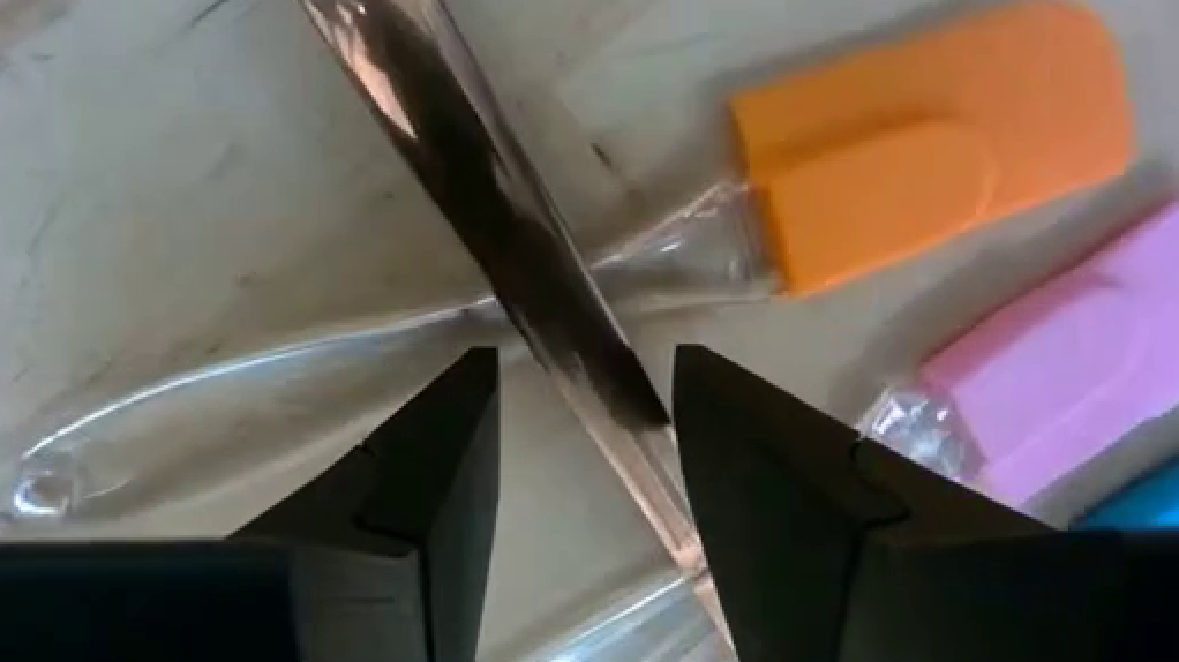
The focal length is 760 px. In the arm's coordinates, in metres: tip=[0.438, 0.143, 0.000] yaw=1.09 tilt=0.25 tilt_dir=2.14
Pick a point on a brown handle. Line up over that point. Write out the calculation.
Brown handle: pixel (568, 347)
Spot straight below the gripper: (599, 381)
Error right in the image ≈ -0.004 m
Error up in the image ≈ 0.006 m
Image right, in the arm's axes = (cos(yaw), sin(yaw)) = (cos(1.09), sin(1.09)) = (0.462, 0.887)
Image up, in the arm's axes = (-sin(yaw), cos(yaw)) = (-0.887, 0.462)
Move = error right · image right + error up · image up = -0.004 · (0.462, 0.887) + 0.006 · (-0.887, 0.462) = (-0.007, -0.001) m
Target = tip + move = (0.438, 0.143) + (-0.007, -0.001) = (0.431, 0.142) m
Length of the move = √((-0.007)² + (-0.001)²) = 0.007 m
Lined up before the move (within 0.02 m)? 0.007 < 0.02, so yes
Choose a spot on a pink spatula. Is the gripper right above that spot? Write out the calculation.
Pink spatula: pixel (1087, 331)
Spot straight below the gripper: (599, 381)
Error right in the image ≈ 0.082 m
Error up in the image ≈ 0.005 m
Image right, in the arm's axes = (cos(yaw), sin(yaw)) = (cos(1.09), sin(1.09)) = (0.462, 0.887)
Image up, in the arm's axes = (-sin(yaw), cos(yaw)) = (-0.887, 0.462)
Move = error right · image right + error up · image up = 0.082 · (0.462, 0.887) + 0.005 · (-0.887, 0.462) = (0.033, 0.075) m
Target = tip + move = (0.438, 0.143) + (0.033, 0.075) = (0.471, 0.218) m
Length of the move = √(0.033² + 0.075²) = 0.082 m
Lined up (within 0.02 m)? 0.082 ≥ 0.02, so no
